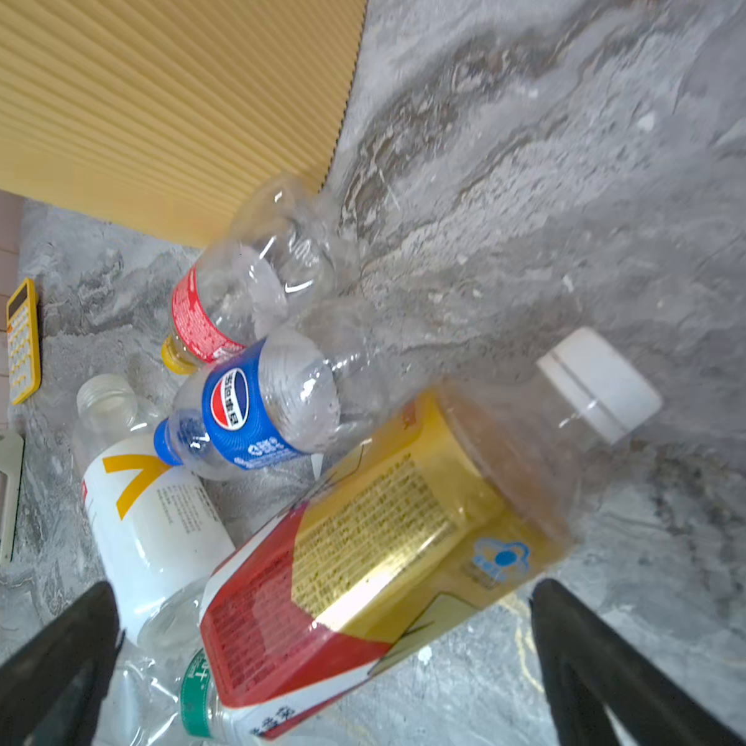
Input: In a vertically flipped version of this photo, is the yellow lattice bin at [122, 110] on the right or left? Format: JSON
Output: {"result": "left"}
Input: Does a leftward nudge carry the yellow lattice bin at [122, 110] toward the centre or away from the centre of the image? Format: JSON
Output: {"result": "away from the centre"}
